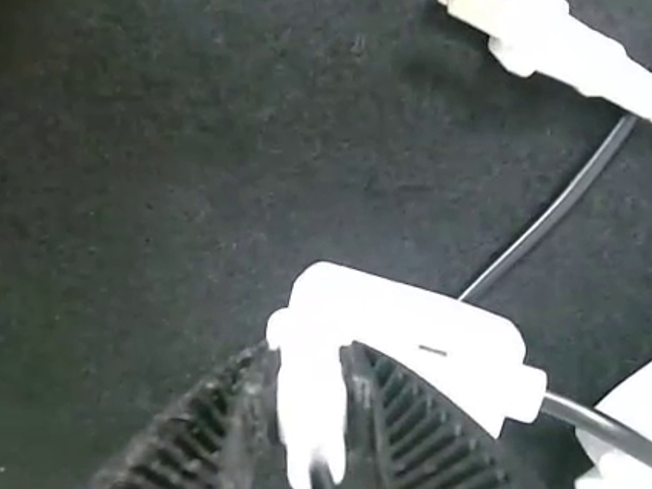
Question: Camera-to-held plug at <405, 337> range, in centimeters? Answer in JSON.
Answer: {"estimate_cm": 13.5}

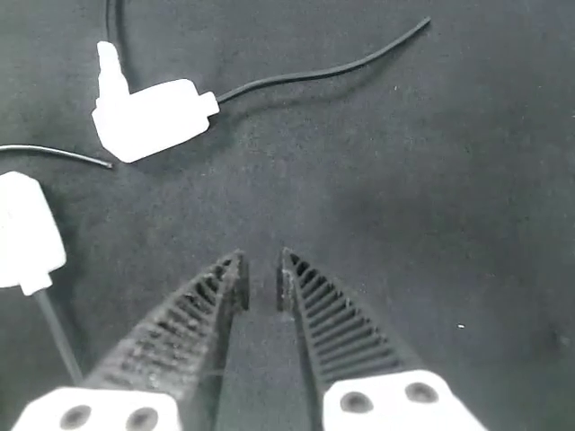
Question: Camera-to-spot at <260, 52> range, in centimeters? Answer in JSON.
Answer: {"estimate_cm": 22.5}

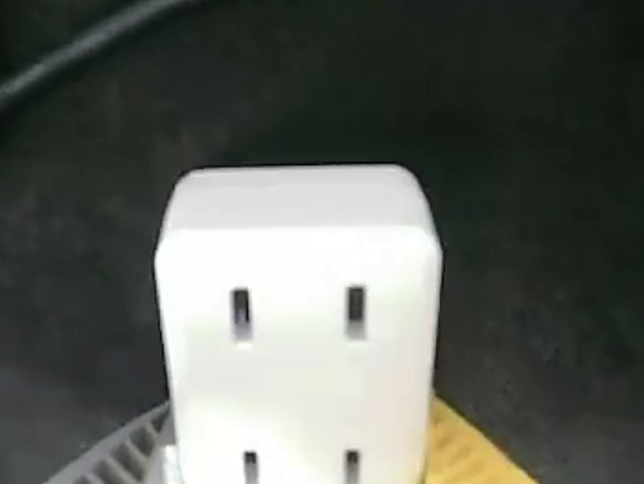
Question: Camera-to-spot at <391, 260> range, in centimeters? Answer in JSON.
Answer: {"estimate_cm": 8.9}

